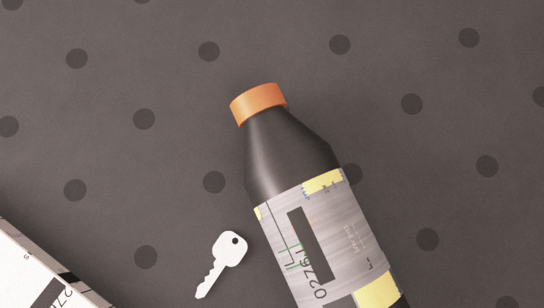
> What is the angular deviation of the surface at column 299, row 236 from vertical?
about 65 degrees
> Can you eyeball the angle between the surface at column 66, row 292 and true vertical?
about 90 degrees
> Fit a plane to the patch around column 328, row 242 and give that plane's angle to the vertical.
about 88 degrees
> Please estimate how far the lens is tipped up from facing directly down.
about 10 degrees
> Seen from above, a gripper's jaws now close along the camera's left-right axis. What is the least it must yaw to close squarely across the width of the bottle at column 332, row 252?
about 28 degrees
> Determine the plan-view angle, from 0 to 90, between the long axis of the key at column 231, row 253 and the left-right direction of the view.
about 56 degrees
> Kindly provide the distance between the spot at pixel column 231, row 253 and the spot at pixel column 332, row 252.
about 7.3 centimetres
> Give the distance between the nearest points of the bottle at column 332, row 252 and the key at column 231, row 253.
about 1.9 centimetres
